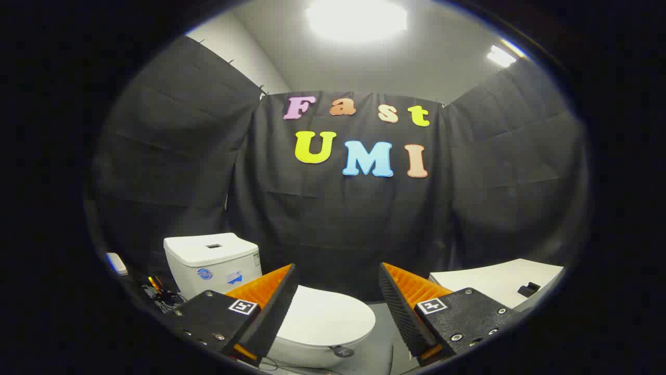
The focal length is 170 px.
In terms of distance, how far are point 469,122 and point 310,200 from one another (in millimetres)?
1428

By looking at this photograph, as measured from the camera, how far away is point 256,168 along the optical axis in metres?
1.186

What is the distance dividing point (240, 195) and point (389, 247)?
47.66 inches

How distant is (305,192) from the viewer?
3.863 ft

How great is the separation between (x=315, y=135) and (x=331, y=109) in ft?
1.007

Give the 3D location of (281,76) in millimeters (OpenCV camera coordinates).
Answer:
(-757, -1773, 1635)

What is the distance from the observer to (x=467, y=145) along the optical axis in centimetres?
94.6

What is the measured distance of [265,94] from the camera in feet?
4.177

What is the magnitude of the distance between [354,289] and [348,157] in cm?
112.3

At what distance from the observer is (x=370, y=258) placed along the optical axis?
1112mm

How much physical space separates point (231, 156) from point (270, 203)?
59.0cm

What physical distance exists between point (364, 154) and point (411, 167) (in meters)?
0.358

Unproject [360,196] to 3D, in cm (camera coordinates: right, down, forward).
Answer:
(14.4, 1.4, 115.7)

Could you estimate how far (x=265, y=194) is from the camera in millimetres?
1177

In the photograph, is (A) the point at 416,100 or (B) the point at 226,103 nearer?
(B) the point at 226,103

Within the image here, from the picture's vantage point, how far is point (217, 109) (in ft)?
2.909

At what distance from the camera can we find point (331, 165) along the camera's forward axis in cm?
119.0

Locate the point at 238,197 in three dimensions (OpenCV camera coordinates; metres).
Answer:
(-0.804, 0.030, 1.190)

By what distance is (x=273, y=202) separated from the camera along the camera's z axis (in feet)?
3.852
